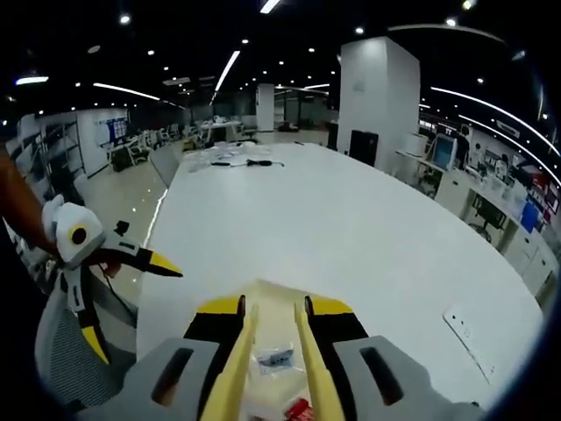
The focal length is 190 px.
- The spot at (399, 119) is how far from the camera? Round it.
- 2.06 metres.
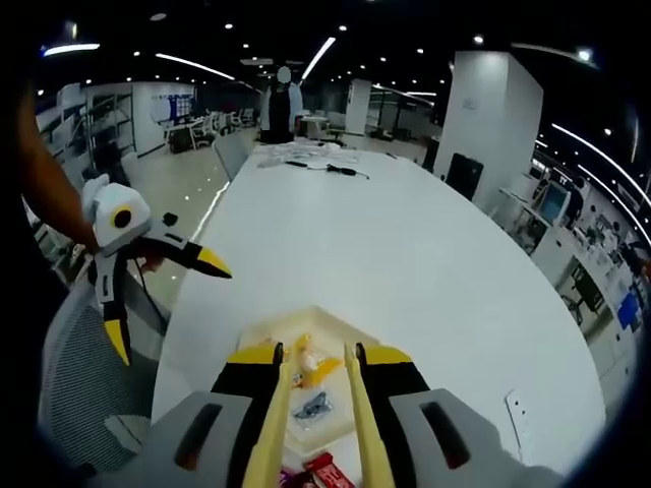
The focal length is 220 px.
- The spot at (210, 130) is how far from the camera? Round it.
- 4.50 metres.
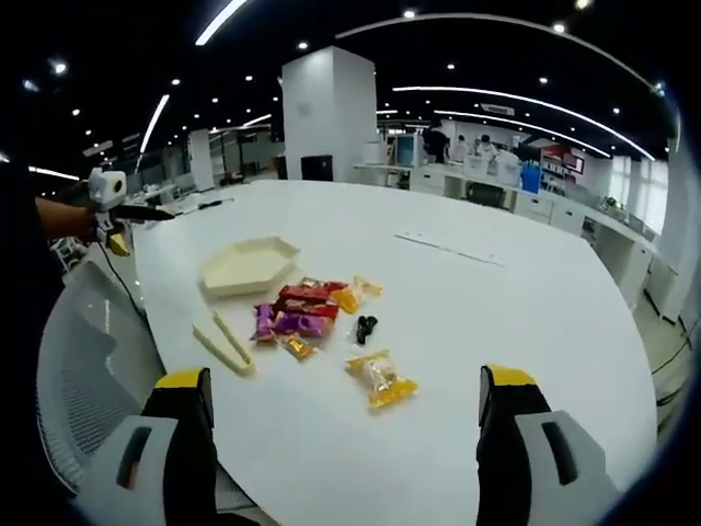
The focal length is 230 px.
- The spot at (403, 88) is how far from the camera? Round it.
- 3.94 metres.
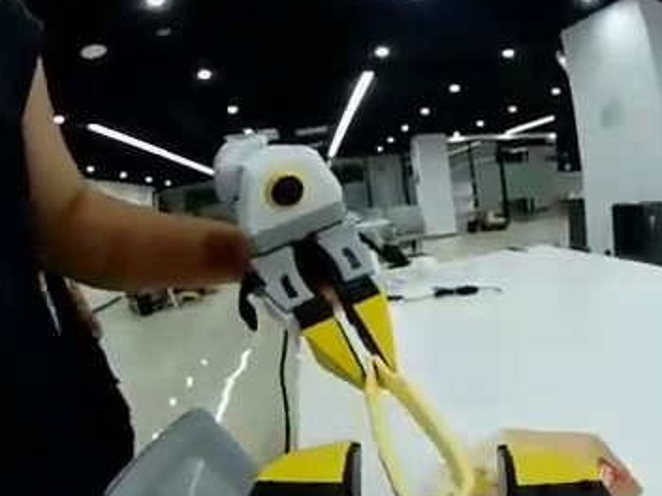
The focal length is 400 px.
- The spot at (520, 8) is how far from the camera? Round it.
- 2.80 metres.
